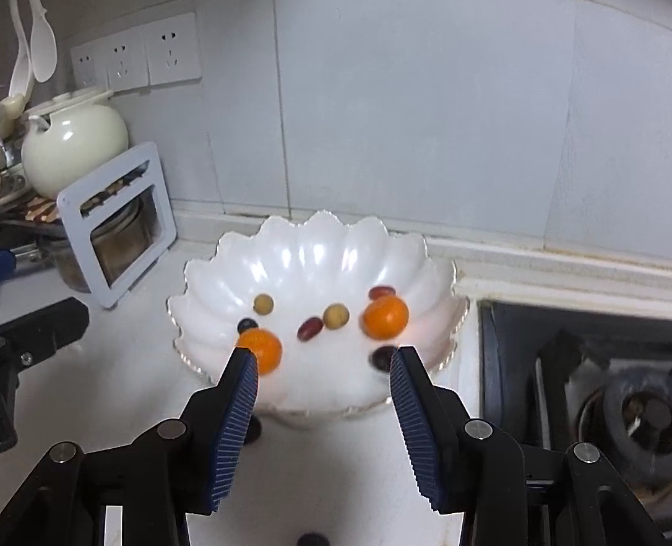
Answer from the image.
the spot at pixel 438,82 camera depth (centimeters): 36
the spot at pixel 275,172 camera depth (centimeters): 48
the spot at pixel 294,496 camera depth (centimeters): 26
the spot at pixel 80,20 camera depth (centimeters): 39
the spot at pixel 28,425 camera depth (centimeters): 28
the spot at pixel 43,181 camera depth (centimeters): 37
